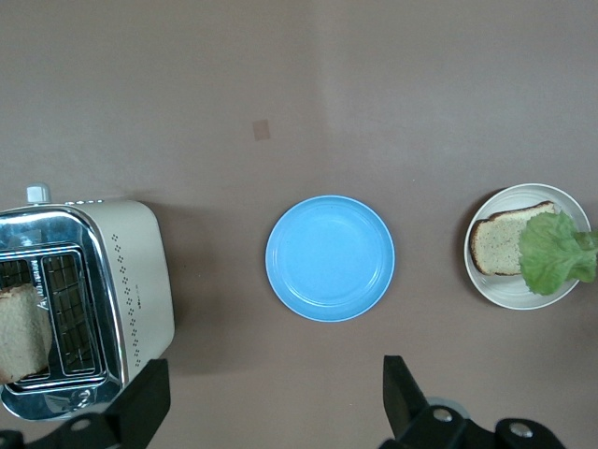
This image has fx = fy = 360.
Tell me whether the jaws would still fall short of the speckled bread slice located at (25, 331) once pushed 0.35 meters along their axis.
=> No
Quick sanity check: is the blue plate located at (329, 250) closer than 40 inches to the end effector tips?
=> Yes
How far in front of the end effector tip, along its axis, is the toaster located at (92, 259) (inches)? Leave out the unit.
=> 9.2
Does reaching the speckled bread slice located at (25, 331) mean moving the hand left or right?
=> left
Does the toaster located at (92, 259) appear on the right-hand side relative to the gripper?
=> No
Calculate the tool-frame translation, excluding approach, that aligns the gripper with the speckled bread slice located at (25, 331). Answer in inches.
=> left by 11.9, down by 2.9
